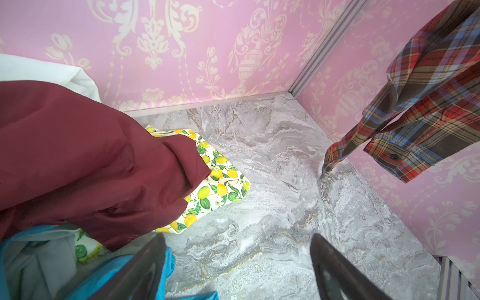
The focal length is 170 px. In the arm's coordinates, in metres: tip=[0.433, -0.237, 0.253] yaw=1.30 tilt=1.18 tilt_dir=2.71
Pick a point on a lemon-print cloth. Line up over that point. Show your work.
Lemon-print cloth: at (224, 189)
Going straight down, the gripper lands at: (182, 277)
Error right in the image ≈ 0.049 m
Error up in the image ≈ 0.128 m
Image right, in the arm's axes = (cos(yaw), sin(yaw)) = (cos(1.30), sin(1.30)) = (0.267, 0.964)
Image up, in the arm's axes = (-sin(yaw), cos(yaw)) = (-0.964, 0.267)
Move = error right * image right + error up * image up = 0.049 * (0.267, 0.964) + 0.128 * (-0.964, 0.267) = (-0.110, 0.081) m
Goal = tip + move = (0.433, -0.237) + (-0.110, 0.081) = (0.323, -0.156) m
Distance to move = sqrt((-0.110)^2 + 0.081^2) = 0.137 m
Lined up before the move (within 0.02 m)? 0.137 >= 0.02, so no
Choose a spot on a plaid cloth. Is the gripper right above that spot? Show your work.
Plaid cloth: at (432, 86)
Going straight down, the gripper lands at: (182, 277)
Error right in the image ≈ 0.252 m
Error up in the image ≈ 0.177 m
Image right, in the arm's axes = (cos(yaw), sin(yaw)) = (cos(1.30), sin(1.30)) = (0.267, 0.964)
Image up, in the arm's axes = (-sin(yaw), cos(yaw)) = (-0.964, 0.267)
Move = error right * image right + error up * image up = 0.252 * (0.267, 0.964) + 0.177 * (-0.964, 0.267) = (-0.103, 0.290) m
Goal = tip + move = (0.433, -0.237) + (-0.103, 0.290) = (0.330, 0.053) m
Distance to move = sqrt((-0.103)^2 + 0.290^2) = 0.308 m
Lined up (within 0.02 m)? 0.308 >= 0.02, so no
